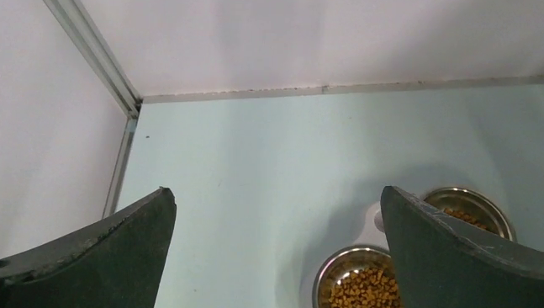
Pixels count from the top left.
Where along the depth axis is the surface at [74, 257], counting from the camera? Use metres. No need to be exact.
0.08
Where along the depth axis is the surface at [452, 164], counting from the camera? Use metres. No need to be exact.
0.57
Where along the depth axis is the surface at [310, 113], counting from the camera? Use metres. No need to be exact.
0.65
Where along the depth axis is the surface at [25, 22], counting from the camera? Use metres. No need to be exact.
0.45
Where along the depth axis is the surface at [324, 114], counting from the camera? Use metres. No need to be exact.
0.65
